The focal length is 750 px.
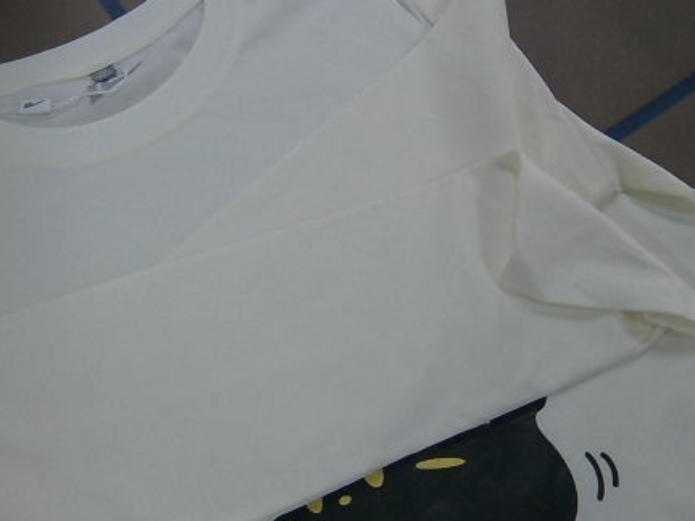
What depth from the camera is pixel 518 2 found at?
0.469m

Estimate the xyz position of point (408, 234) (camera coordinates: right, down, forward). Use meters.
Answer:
(0.033, -0.014, 0.400)

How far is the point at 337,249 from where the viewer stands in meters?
0.396

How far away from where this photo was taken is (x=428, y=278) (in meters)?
0.390

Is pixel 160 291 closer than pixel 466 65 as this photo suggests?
Yes

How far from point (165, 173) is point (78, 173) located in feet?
0.158

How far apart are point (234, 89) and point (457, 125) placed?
131mm

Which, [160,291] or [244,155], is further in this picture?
[244,155]

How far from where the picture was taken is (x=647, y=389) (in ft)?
1.221

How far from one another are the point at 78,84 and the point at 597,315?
0.316 metres

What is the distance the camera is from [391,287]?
38.8 centimetres

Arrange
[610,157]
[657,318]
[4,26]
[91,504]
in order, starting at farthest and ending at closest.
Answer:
[4,26] → [610,157] → [657,318] → [91,504]

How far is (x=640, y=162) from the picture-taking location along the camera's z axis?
41.4cm

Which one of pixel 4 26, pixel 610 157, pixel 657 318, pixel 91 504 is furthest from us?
pixel 4 26

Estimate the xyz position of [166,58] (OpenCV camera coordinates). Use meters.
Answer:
(-0.107, -0.120, 0.441)

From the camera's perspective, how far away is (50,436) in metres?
0.354

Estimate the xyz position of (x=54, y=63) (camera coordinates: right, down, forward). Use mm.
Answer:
(-174, -117, 438)

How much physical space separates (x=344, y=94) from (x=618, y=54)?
0.169 metres

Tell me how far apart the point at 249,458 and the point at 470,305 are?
0.133m

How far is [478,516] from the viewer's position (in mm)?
348

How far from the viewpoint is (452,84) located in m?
0.438

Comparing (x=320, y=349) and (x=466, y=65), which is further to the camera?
(x=466, y=65)

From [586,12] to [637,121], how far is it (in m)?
0.083
